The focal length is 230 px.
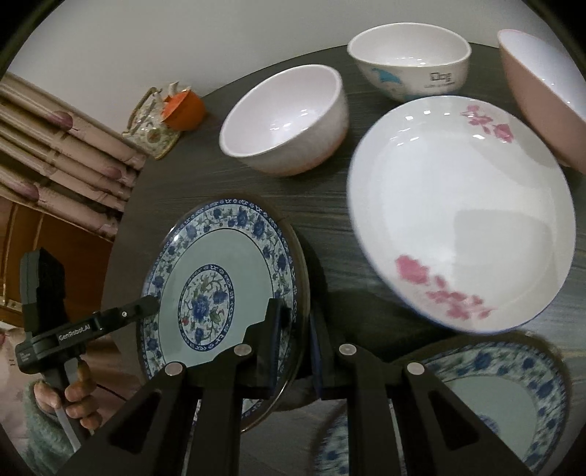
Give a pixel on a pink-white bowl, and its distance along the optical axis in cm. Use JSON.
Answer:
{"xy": [286, 121], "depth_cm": 20.7}

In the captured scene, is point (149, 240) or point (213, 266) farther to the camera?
point (149, 240)

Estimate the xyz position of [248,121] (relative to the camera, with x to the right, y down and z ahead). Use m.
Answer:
(-0.046, -0.127, 0.193)

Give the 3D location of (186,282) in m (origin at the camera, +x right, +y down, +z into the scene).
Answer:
(-0.107, 0.033, 0.200)

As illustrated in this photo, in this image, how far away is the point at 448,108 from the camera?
0.119 metres

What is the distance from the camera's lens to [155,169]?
15.93 inches

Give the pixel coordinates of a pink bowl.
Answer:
(541, 95)

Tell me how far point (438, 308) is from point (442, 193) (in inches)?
3.14

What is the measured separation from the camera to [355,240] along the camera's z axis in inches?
6.23

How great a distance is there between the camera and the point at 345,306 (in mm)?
148

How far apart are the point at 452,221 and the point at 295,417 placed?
184 millimetres

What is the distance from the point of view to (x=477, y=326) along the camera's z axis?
87mm

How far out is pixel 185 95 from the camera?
0.292 m

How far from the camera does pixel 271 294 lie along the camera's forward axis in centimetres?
14.6

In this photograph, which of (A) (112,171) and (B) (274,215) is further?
(A) (112,171)

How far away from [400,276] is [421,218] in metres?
0.045

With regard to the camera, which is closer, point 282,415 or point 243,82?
point 282,415

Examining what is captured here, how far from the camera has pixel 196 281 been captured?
193mm

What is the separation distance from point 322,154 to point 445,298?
134mm
